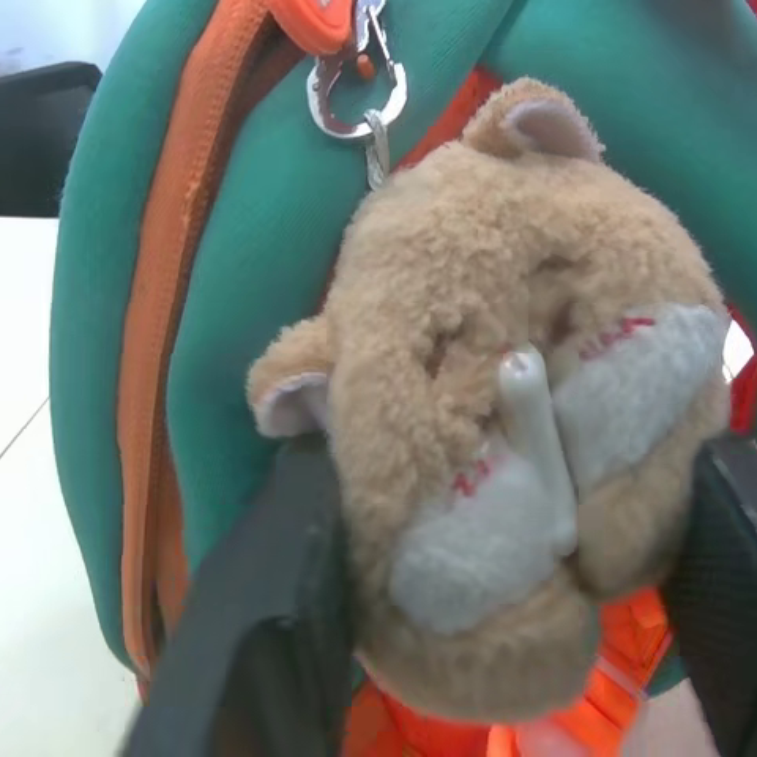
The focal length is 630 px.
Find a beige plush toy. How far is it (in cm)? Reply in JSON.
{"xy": [507, 366], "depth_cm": 7.3}
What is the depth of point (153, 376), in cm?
9.6
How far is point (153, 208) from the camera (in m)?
0.093
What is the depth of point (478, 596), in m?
0.071
